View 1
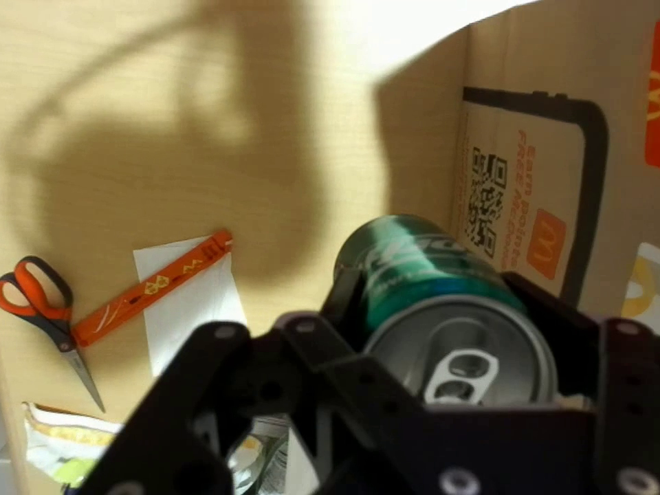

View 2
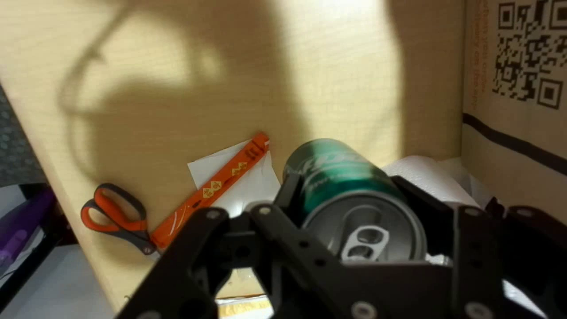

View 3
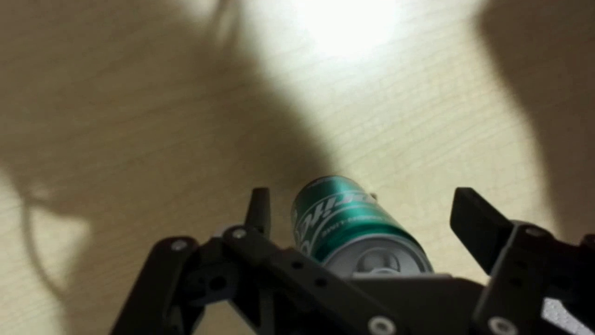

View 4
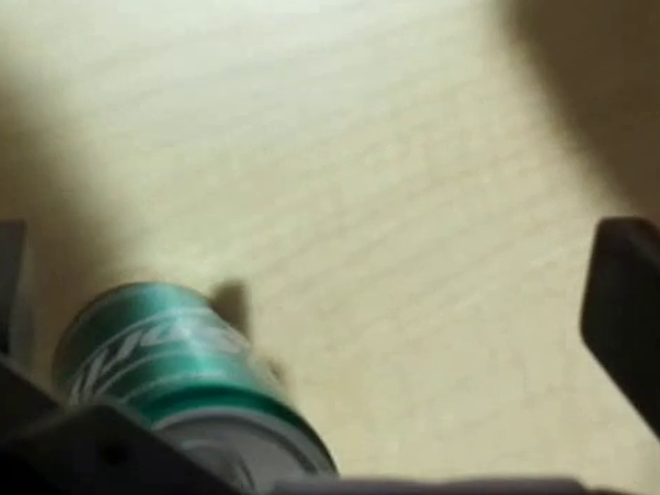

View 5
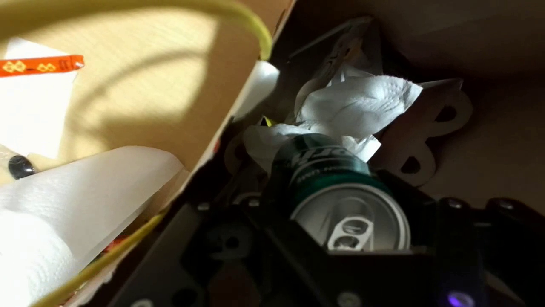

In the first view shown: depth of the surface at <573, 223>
Its depth is about 28.6 centimeters.
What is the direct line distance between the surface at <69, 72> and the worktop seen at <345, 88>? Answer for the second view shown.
Best guess: 30.5 centimeters.
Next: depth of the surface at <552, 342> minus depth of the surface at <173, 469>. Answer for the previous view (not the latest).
The gap is 24.1 centimeters.
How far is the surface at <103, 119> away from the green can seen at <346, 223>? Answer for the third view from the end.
Roughly 16.7 centimeters in a straight line.
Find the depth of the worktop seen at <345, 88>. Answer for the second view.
I'd say 37.4 centimeters.
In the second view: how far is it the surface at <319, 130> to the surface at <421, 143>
13.1 centimeters
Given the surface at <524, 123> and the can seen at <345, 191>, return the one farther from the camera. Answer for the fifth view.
Farther: the surface at <524, 123>
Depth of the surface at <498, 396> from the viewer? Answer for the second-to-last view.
I'd say 32.9 centimeters.
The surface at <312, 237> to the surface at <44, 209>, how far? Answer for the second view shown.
Roughly 135.8 centimeters in a straight line.
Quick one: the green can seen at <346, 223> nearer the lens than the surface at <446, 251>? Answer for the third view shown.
yes
